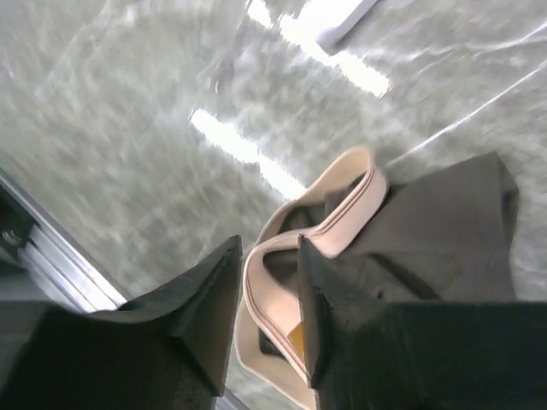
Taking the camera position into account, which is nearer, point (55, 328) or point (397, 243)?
point (55, 328)

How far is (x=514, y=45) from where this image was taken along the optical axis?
221 mm

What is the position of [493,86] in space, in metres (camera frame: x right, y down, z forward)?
(0.147, -0.080, 0.228)

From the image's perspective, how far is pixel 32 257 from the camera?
44.4cm

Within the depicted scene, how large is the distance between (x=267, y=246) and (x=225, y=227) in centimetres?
11.0

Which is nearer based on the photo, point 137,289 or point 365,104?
point 365,104

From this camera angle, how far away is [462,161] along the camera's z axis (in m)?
0.242

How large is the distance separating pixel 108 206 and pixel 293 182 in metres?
0.223

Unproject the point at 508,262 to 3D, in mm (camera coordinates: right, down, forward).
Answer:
(154, 40, 224)

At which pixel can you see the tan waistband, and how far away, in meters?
(342, 205), 0.209 meters

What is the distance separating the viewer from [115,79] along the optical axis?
34.6 cm

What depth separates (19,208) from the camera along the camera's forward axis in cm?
42.9

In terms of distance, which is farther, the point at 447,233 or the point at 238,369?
the point at 238,369

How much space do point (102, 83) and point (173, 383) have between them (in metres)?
0.374

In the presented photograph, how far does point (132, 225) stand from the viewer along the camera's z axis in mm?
369

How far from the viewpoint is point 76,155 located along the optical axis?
0.385 m

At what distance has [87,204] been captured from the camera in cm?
39.1

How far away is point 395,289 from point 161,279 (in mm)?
250
